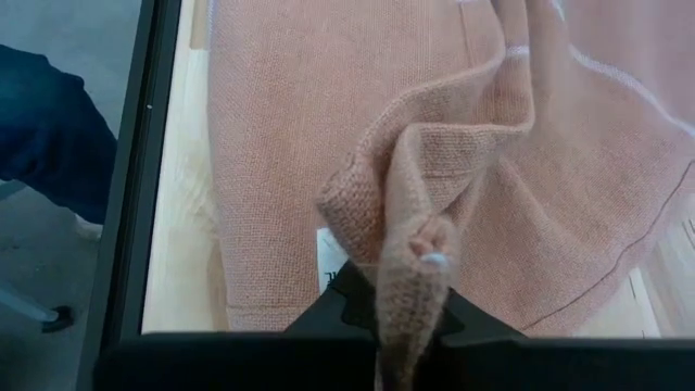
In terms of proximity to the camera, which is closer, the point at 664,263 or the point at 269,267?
the point at 269,267

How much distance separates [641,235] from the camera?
0.159 m

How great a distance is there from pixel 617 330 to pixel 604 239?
0.045 meters

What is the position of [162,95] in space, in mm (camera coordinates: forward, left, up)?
(173, 92, 51)

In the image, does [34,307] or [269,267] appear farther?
[34,307]

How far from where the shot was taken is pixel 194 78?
17.8 cm

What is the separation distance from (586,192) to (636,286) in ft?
0.181

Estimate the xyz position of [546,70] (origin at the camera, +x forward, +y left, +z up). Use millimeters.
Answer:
(176, -100, 64)

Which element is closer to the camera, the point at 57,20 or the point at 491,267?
the point at 491,267

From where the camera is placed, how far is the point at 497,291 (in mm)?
145

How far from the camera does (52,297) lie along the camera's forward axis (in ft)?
2.807

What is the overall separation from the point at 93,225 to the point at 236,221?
94.5cm

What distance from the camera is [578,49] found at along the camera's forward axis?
7.14 inches

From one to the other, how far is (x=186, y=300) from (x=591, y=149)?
196mm

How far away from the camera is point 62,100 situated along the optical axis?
498 millimetres

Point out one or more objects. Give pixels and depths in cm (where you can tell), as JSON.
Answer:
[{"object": "table", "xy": [182, 206], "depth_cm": 15.6}, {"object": "towel", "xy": [407, 261]}]

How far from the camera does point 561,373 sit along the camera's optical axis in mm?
35

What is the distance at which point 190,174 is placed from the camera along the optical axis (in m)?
0.161
